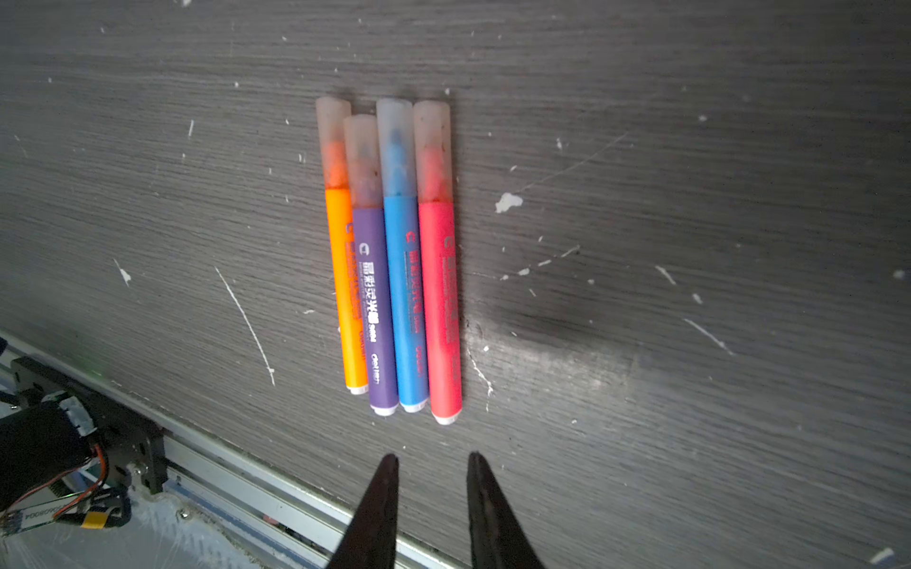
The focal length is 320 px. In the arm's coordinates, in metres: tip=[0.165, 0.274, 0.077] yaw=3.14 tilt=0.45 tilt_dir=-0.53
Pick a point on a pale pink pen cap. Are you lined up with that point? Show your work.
Pale pink pen cap: pixel (333, 109)
Going straight down, the gripper lands at: (486, 365)
Offset right in the image ≈ -0.068 m
Offset up in the image ≈ 0.108 m
Image right, in the arm's axes = (cos(yaw), sin(yaw)) = (cos(3.14), sin(3.14)) = (-1.000, 0.002)
Image up, in the arm's axes = (-sin(yaw), cos(yaw)) = (-0.002, -1.000)
Move = offset right × image right + offset up × image up = -0.068 × (-1.000, 0.002) + 0.108 × (-0.002, -1.000) = (0.068, -0.108) m
New position = tip + move = (0.165, 0.274) + (0.068, -0.108) = (0.233, 0.166) m
Length of the move = √(0.068² + (-0.108)²) = 0.128 m
Lined up (within 0.02 m)? 0.128 ≥ 0.02, so no
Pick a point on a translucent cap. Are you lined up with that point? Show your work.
Translucent cap: pixel (432, 111)
Going straight down, the gripper lands at: (486, 365)
Offset right in the image ≈ -0.024 m
Offset up in the image ≈ 0.104 m
Image right, in the arm's axes = (cos(yaw), sin(yaw)) = (cos(3.14), sin(3.14)) = (-1.000, 0.002)
Image up, in the arm's axes = (-sin(yaw), cos(yaw)) = (-0.002, -1.000)
Move = offset right × image right + offset up × image up = -0.024 × (-1.000, 0.002) + 0.104 × (-0.002, -1.000) = (0.024, -0.104) m
New position = tip + move = (0.165, 0.274) + (0.024, -0.104) = (0.189, 0.170) m
Length of the move = √(0.024² + (-0.104)²) = 0.107 m
Lined up (within 0.02 m)? 0.107 ≥ 0.02, so no
